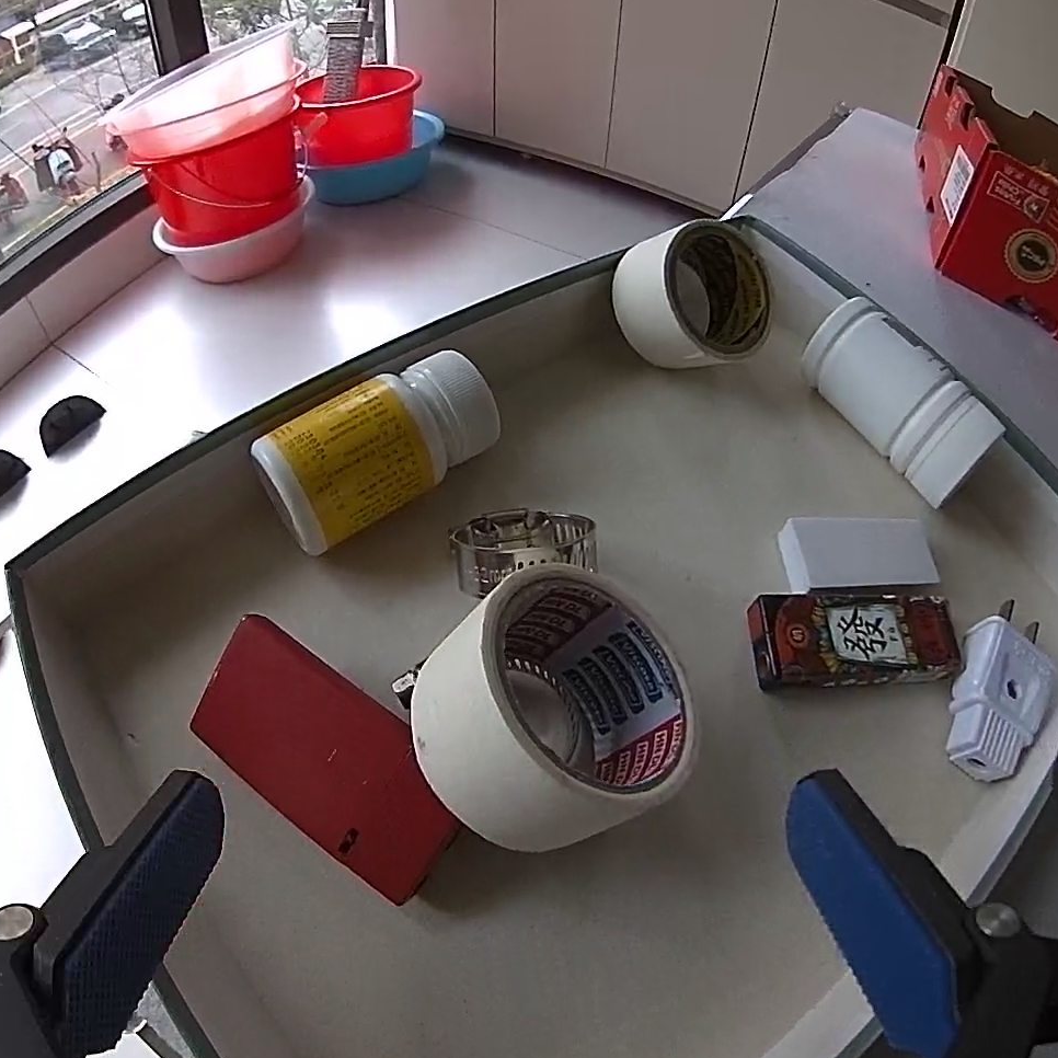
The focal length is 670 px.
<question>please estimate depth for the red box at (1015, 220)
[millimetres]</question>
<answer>It's 236 millimetres away.</answer>
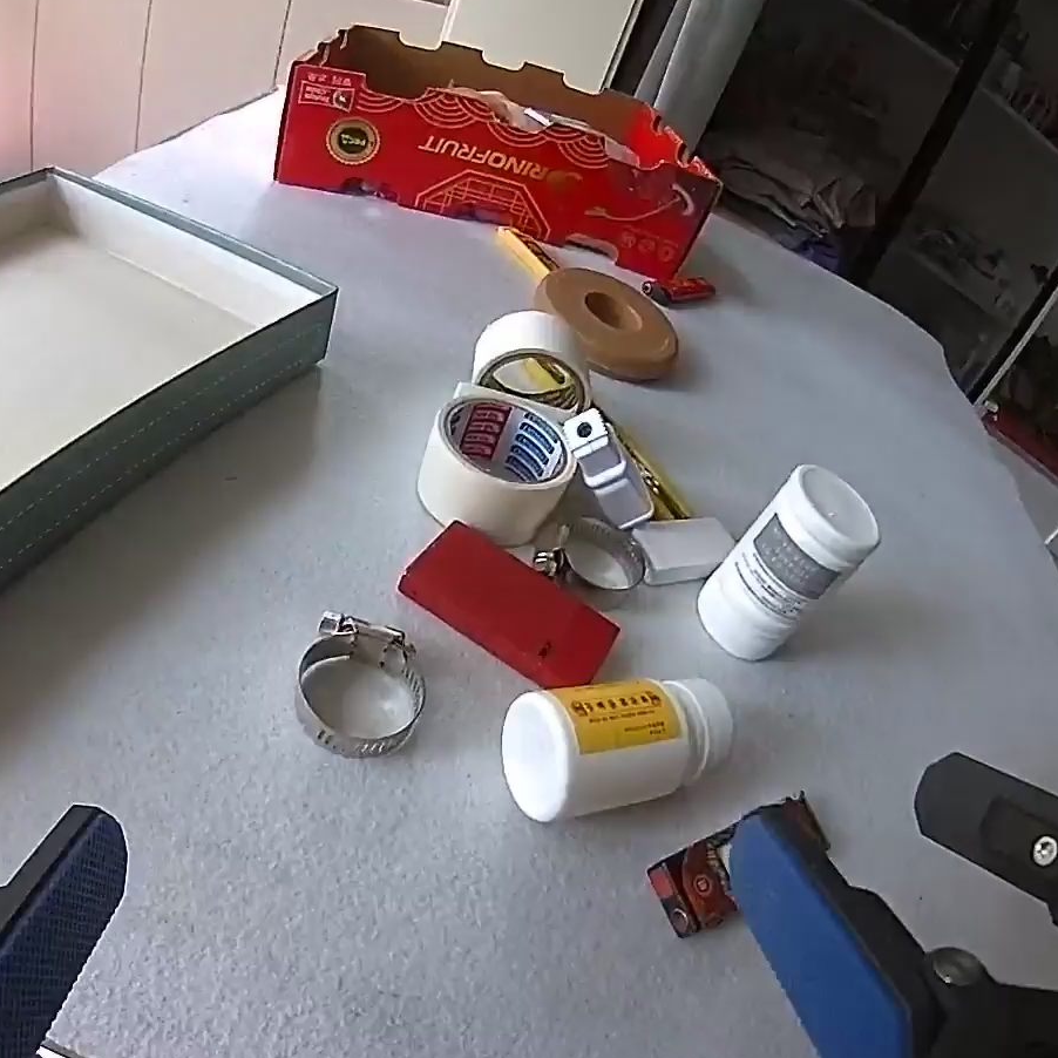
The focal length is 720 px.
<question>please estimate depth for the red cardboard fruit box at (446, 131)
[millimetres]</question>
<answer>It's 383 millimetres away.</answer>
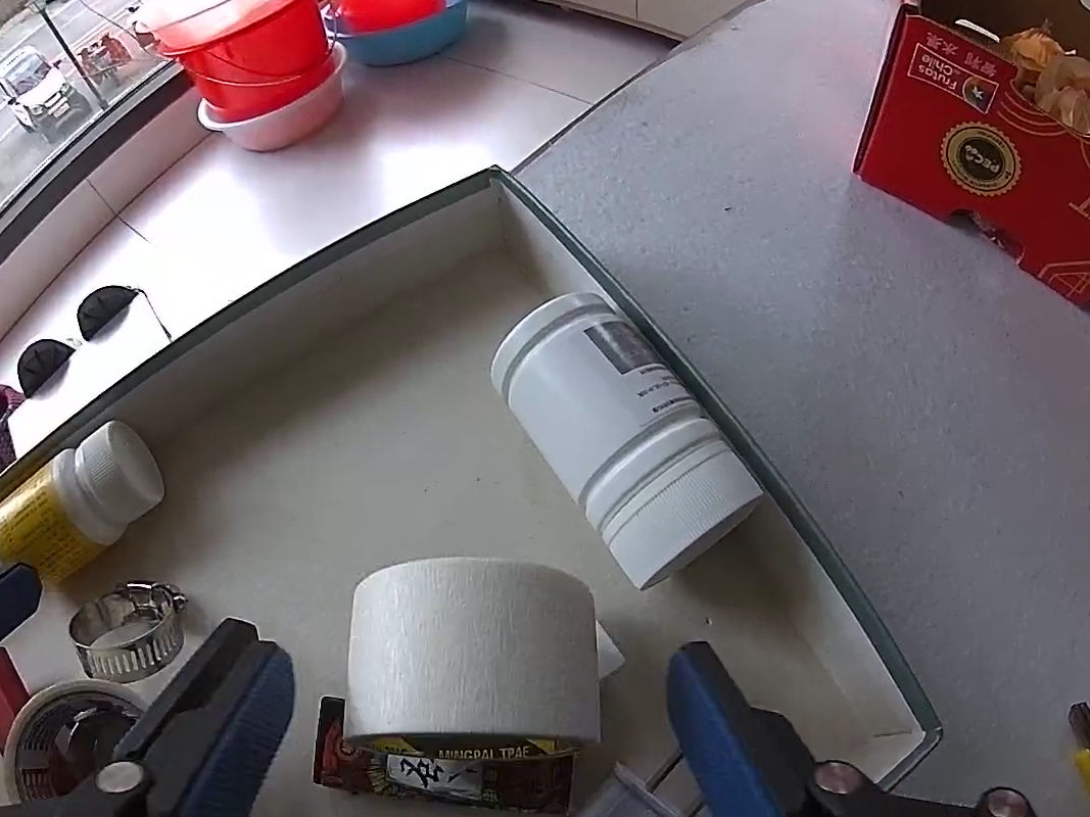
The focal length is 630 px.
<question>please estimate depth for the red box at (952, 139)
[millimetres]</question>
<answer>It's 162 millimetres away.</answer>
